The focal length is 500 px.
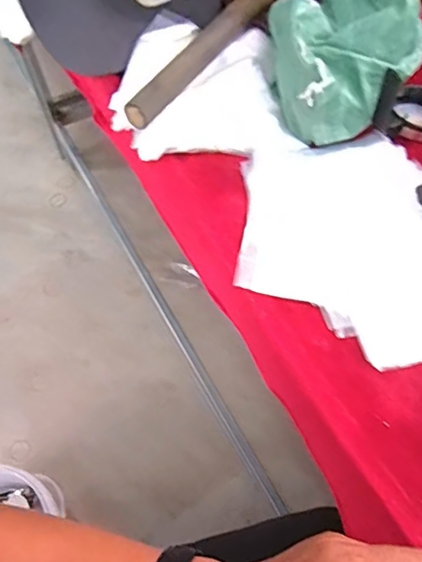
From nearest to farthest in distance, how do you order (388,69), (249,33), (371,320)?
1. (371,320)
2. (388,69)
3. (249,33)

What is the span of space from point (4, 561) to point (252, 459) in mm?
772

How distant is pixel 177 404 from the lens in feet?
3.45

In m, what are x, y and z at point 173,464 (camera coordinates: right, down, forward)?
(-0.078, 0.380, 1.016)

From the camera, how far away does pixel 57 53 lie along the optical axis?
2.229 feet

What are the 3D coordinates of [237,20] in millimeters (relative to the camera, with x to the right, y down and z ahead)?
(30, -279, 565)

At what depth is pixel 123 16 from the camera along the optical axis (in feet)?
2.21

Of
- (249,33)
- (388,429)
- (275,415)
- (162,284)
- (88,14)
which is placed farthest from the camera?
(162,284)

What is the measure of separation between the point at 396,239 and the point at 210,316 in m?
0.77

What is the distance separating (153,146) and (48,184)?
3.445ft

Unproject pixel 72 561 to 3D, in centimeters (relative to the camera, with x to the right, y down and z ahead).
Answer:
(-8.6, 17.5, 30.4)

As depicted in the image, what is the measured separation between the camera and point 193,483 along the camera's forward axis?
99.6cm

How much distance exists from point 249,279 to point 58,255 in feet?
3.19

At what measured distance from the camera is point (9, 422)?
1.13 metres

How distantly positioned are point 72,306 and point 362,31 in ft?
3.15

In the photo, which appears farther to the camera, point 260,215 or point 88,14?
point 88,14

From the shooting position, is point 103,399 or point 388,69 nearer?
point 388,69

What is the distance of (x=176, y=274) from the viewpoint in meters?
1.27

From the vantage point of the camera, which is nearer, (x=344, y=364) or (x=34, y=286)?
(x=344, y=364)

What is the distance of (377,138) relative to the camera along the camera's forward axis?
20.96 inches

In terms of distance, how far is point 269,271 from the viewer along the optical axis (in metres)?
0.46

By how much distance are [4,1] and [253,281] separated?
47.0 cm

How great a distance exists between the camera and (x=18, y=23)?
65.2 centimetres
